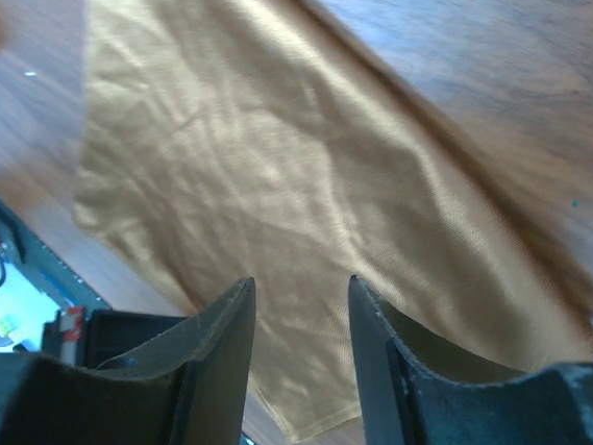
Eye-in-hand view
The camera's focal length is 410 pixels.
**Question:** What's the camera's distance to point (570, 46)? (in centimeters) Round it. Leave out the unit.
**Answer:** 11

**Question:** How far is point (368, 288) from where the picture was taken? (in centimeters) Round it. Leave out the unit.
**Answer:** 13

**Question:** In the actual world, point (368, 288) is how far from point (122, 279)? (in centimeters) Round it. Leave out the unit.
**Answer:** 30

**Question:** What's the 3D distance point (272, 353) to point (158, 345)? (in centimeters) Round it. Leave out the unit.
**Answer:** 19

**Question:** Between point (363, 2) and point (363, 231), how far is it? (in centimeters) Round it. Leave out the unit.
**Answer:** 9

